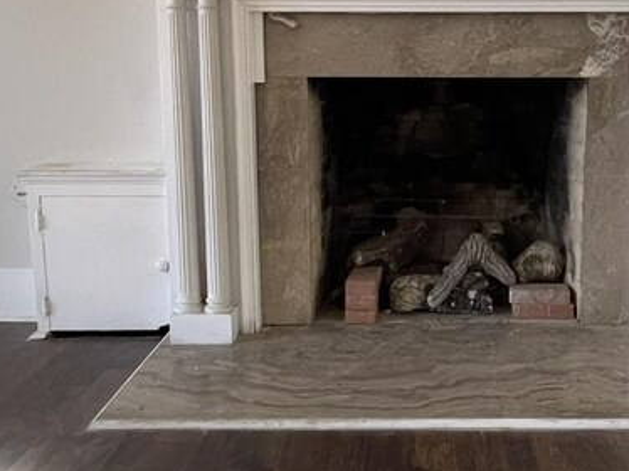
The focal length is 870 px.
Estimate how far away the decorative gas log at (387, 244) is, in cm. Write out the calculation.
Edge pixels: (349, 270), (423, 216)
True size ~ 35.4 cm
Apparent size = sqrt((423 - 349)**2 + (270 - 216)**2) = 92 px
Distance from the camera = focal length * true size / apparent size = 870 * 35.4 / 92 = 334.8 cm
